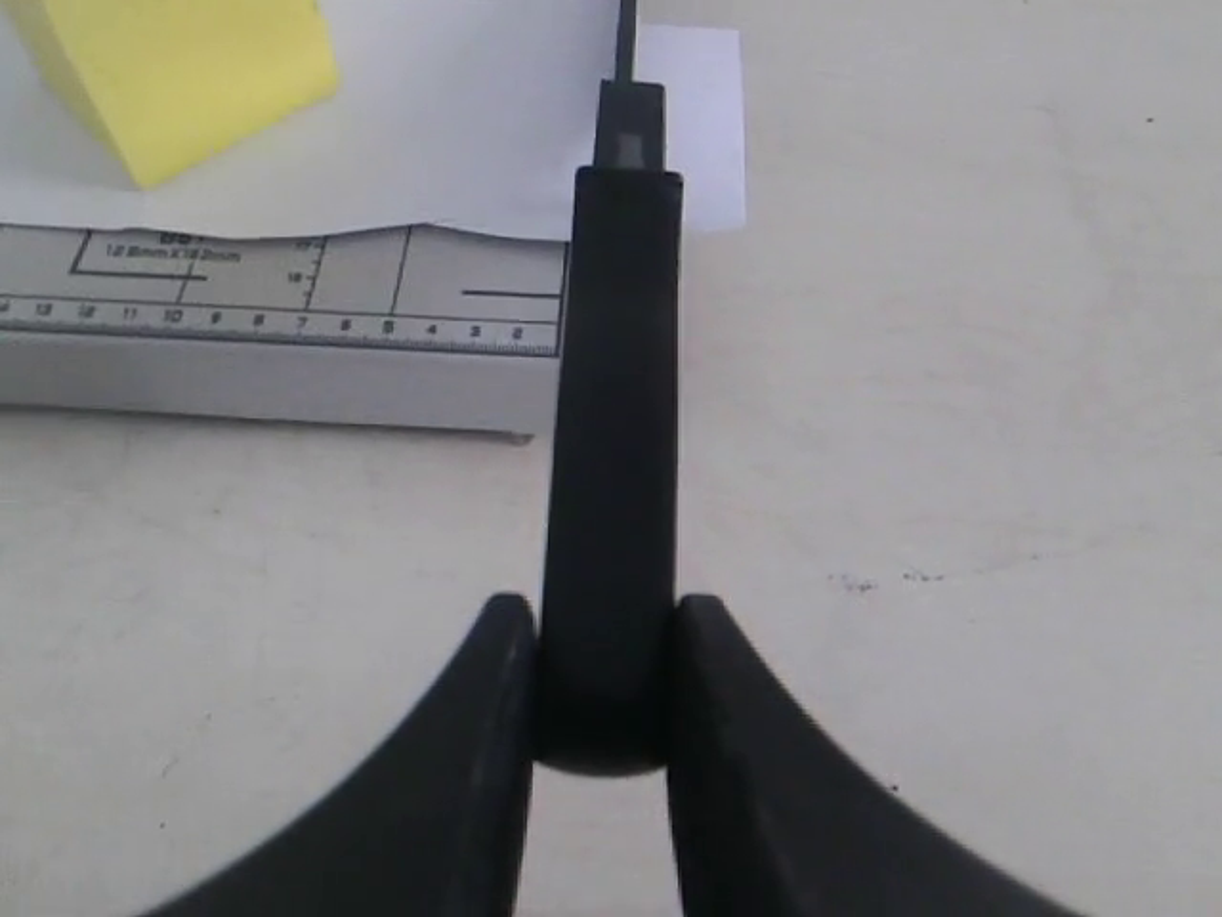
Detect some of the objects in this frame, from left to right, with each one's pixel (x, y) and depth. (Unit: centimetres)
1. yellow sticky note pad: [168, 86], 22.8 cm
2. white paper sheet: [476, 115], 25.8 cm

